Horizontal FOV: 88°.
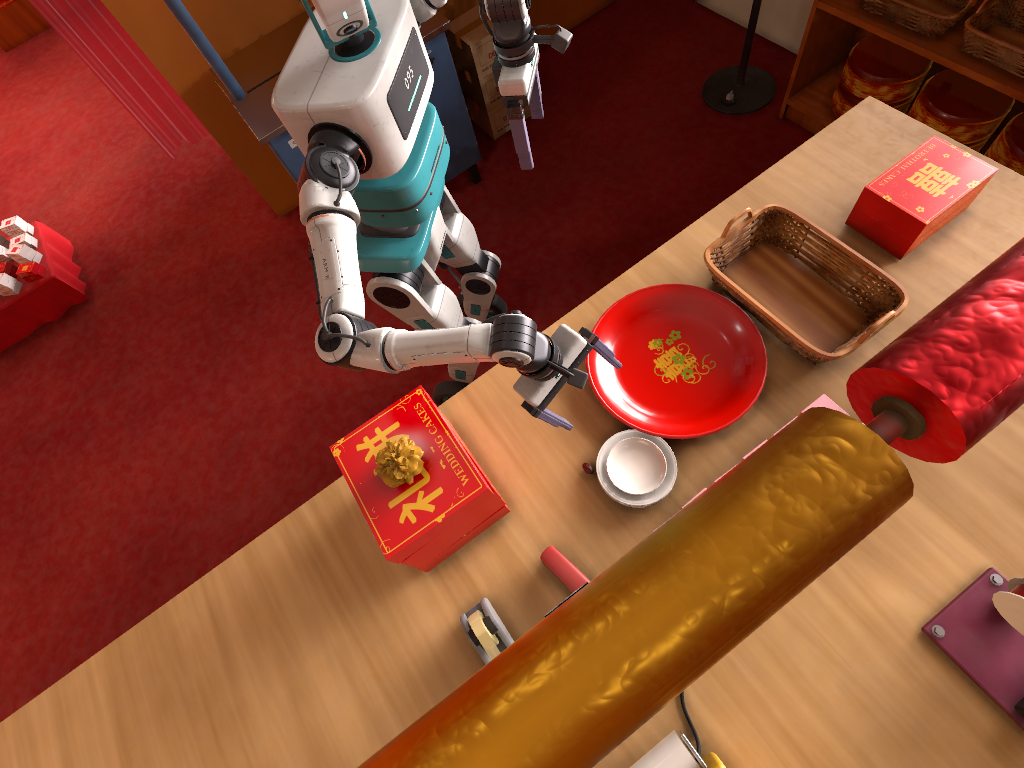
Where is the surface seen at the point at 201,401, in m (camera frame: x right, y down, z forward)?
(-1.359, 0.077, 2.317)

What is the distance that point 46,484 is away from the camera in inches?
89.95

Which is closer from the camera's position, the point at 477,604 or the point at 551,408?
the point at 477,604

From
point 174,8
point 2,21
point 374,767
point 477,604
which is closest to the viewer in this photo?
point 374,767

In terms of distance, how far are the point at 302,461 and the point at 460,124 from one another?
1542 mm

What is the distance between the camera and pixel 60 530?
2.17 meters

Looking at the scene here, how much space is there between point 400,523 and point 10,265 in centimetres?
294.3

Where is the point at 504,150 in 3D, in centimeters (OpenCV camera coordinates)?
(-3.7, -115.6, 262.2)

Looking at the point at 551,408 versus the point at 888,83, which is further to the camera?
the point at 888,83

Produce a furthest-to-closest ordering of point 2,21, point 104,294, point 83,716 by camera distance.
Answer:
point 2,21 > point 104,294 > point 83,716

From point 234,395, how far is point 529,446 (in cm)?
172.4

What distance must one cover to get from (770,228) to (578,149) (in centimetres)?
158.5

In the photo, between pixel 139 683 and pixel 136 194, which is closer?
pixel 139 683

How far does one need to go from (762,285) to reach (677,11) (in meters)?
2.45

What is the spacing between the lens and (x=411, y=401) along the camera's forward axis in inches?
38.19

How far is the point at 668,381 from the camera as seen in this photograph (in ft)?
3.61

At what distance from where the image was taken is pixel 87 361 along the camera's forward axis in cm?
254.6

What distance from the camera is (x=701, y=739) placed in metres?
0.84

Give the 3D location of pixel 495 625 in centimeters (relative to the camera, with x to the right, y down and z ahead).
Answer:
(-2.9, 42.2, 92.7)

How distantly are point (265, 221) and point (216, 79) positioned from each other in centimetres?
80.0

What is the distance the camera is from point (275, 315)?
2447 millimetres

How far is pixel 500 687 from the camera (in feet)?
1.12

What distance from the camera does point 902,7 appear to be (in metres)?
1.75
